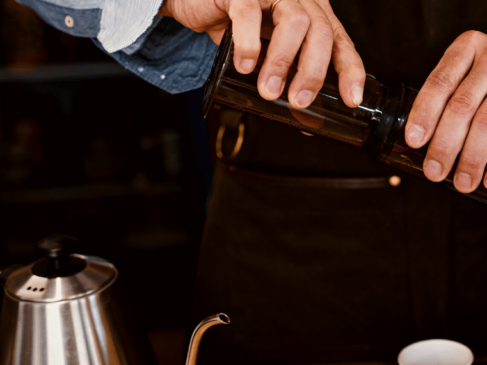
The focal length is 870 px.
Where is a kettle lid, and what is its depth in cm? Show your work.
Location: (60, 274)
Edge pixels: (6, 282), (114, 266)
Apparent size = √((114 - 6)² + (282 - 266)²) = 109 px
Real size ≈ 6.7 cm
Depth = focal length · real size / apparent size = 870 · 6.7 / 109 = 53.5 cm
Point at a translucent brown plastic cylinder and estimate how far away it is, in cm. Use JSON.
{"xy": [389, 135], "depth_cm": 53.2}
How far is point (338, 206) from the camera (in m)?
0.76
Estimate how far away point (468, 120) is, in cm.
53.5
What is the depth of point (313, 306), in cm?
79.0
